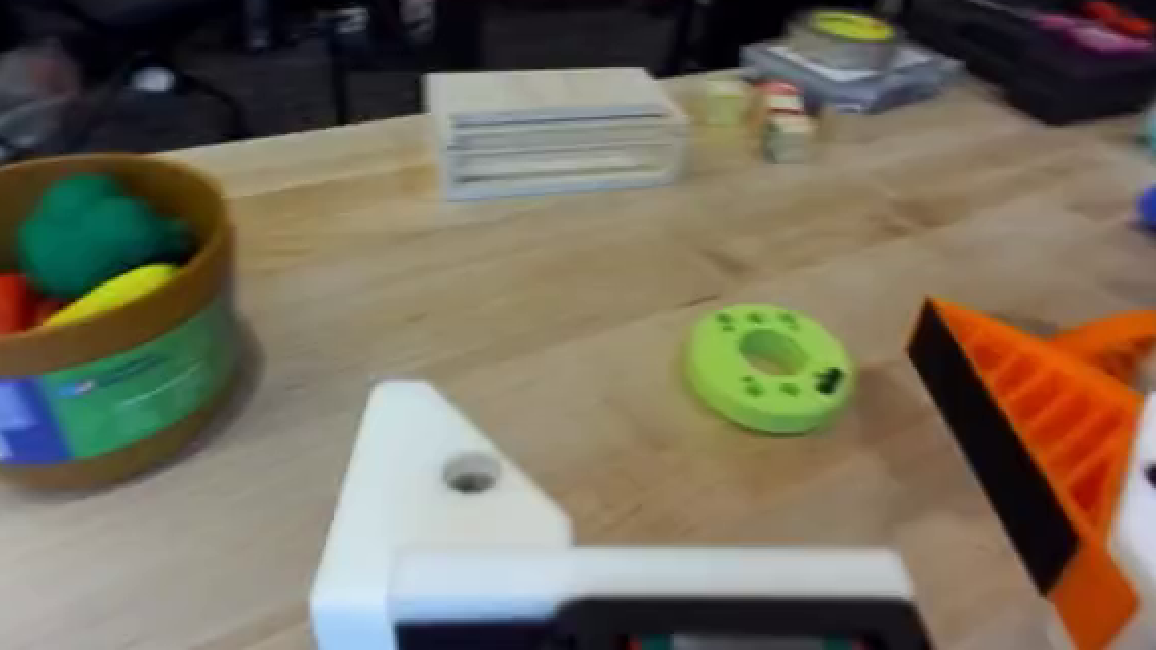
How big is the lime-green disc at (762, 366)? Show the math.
Real span ~ 8.8 cm
Edges: (688, 342), (850, 396)
Apparent span = sqrt((850 - 688)**2 + (396 - 342)**2) = 171 px
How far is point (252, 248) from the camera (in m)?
0.475
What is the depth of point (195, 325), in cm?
31.0
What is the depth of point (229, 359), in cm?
34.9
